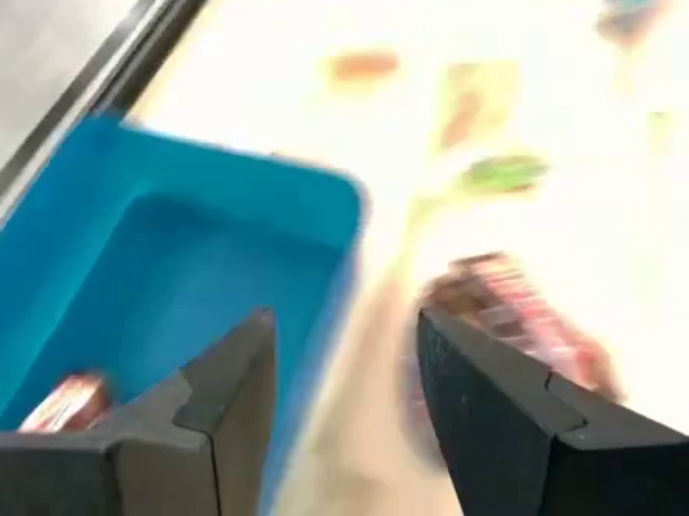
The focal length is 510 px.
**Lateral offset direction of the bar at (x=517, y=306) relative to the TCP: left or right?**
It's right for the bar at (x=517, y=306).

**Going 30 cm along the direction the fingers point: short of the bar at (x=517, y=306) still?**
No.

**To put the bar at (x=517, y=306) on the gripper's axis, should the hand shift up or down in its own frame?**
Go down.

